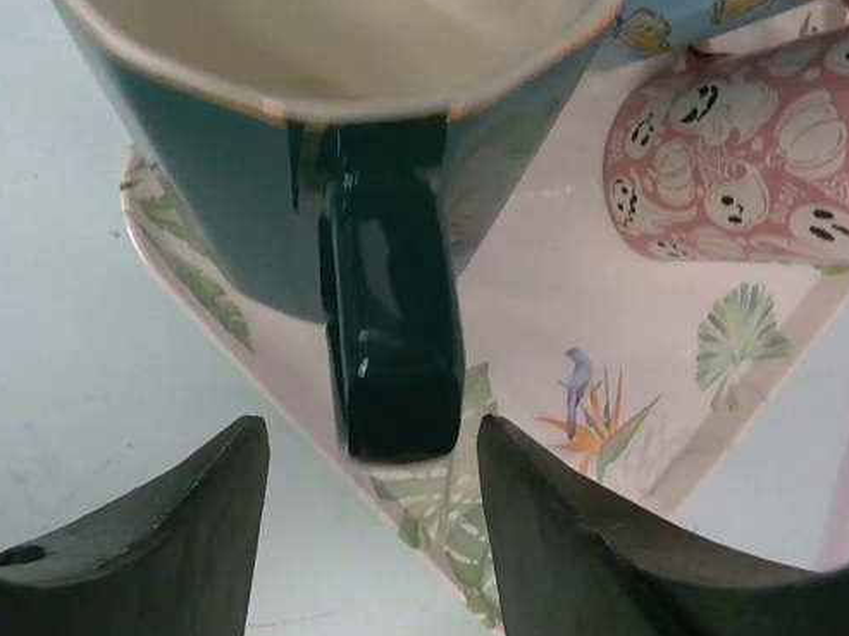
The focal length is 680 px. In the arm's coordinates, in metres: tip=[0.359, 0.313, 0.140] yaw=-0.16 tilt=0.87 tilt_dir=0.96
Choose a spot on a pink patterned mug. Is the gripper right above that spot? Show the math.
Pink patterned mug: at (779, 152)
Where the gripper would land: (237, 366)
Offset right in the image ≈ 0.170 m
Offset up in the image ≈ 0.075 m
Image right, in the arm's axes = (cos(yaw), sin(yaw)) = (cos(-0.16), sin(-0.16)) = (0.987, -0.159)
Image up, in the arm's axes = (-sin(yaw), cos(yaw)) = (0.159, 0.987)
Move = offset right × image right + offset up × image up = 0.170 × (0.987, -0.159) + 0.075 × (0.159, 0.987) = (0.180, 0.047) m
New position = tip + move = (0.359, 0.313) + (0.180, 0.047) = (0.539, 0.360) m
Distance to move = √(0.180² + 0.047²) = 0.186 m
Lined up (within 0.02 m)? 0.186 ≥ 0.02, so no
